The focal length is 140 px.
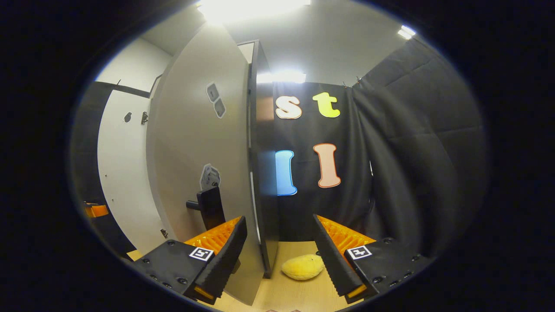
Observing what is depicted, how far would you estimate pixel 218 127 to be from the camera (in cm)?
18.3

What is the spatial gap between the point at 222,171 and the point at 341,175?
0.793 metres

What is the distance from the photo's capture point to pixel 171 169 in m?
0.097

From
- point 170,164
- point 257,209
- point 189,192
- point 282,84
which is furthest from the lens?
point 282,84

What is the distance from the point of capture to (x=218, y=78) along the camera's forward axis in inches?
6.58

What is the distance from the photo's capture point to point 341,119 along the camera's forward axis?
878mm

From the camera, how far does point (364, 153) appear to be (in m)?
0.805

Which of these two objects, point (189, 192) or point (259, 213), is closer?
point (189, 192)

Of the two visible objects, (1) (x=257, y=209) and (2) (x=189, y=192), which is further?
(1) (x=257, y=209)

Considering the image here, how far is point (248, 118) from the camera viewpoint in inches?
11.78

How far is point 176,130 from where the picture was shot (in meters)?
0.103

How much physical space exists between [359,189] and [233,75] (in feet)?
3.067

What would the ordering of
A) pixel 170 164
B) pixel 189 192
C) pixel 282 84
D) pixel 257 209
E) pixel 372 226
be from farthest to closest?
1. pixel 282 84
2. pixel 372 226
3. pixel 257 209
4. pixel 189 192
5. pixel 170 164

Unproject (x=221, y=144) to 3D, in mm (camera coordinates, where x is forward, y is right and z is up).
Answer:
(192, -84, 26)

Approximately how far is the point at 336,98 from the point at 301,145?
0.560 metres

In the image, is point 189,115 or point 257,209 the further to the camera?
point 257,209

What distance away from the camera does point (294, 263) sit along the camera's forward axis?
439 millimetres

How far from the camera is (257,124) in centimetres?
30.7

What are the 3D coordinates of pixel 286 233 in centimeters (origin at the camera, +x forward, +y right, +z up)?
(75.4, 5.7, -53.4)

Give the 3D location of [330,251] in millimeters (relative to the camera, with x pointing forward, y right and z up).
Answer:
(76, 39, -79)

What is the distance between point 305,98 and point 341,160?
0.557m

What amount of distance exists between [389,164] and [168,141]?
88.9 cm

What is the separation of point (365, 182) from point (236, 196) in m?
0.855
